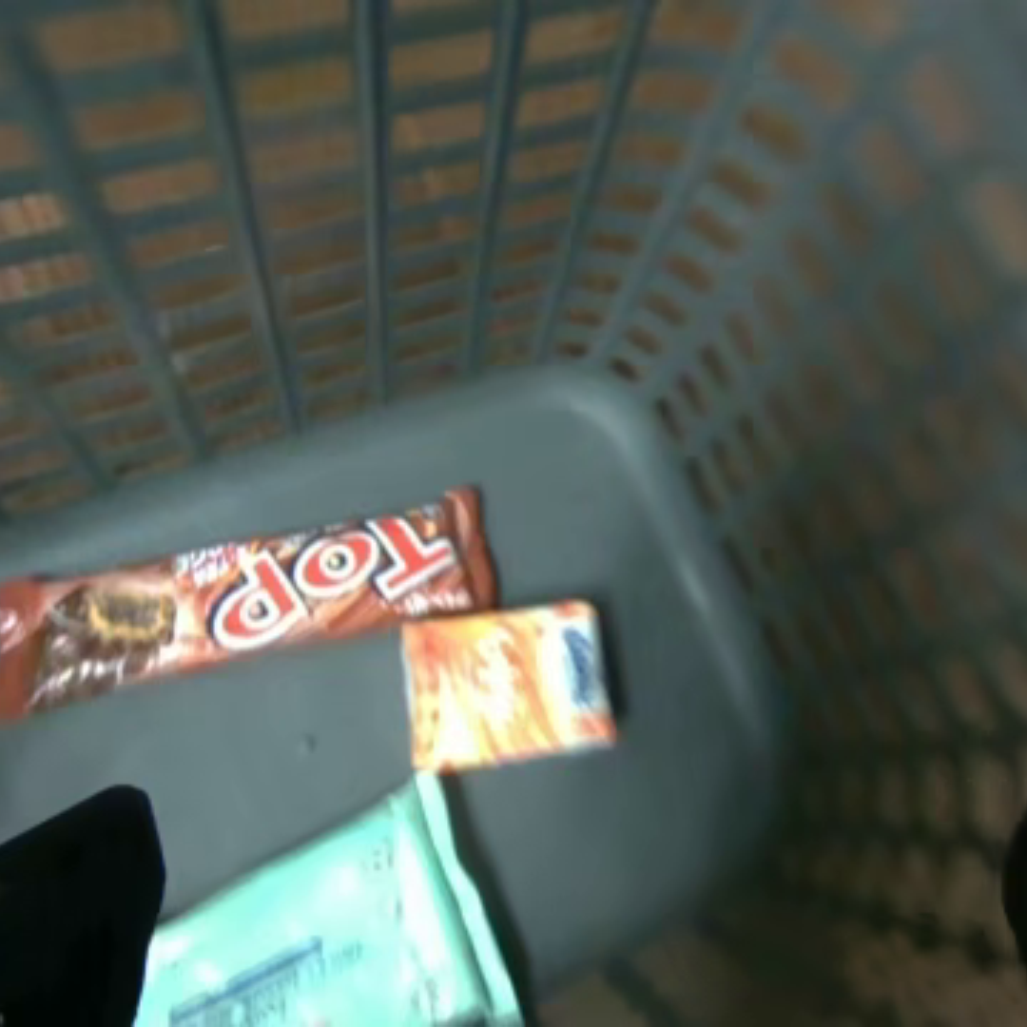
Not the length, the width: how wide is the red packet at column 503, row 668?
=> Probably around 7.4 cm.
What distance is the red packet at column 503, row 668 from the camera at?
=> About 34.9 cm from the camera.
